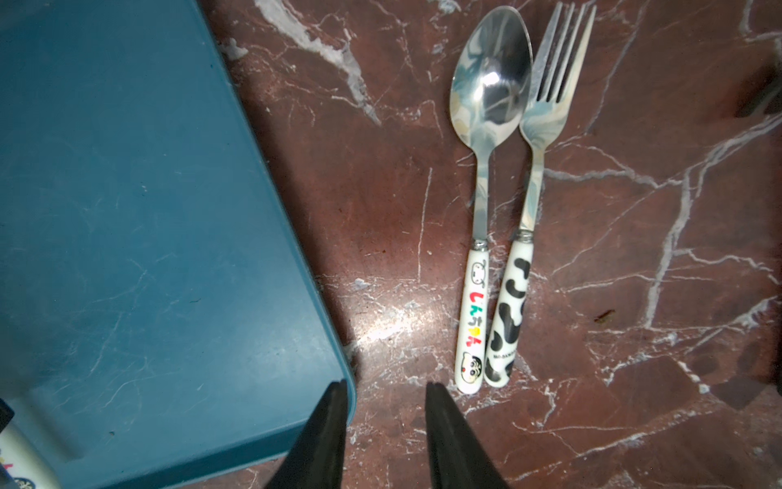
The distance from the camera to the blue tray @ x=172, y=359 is 171 millimetres.
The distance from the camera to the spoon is 122 millimetres.
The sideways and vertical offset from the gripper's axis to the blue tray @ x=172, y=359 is 133 millimetres to the left and 50 millimetres down.
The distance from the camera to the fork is 134 millimetres.
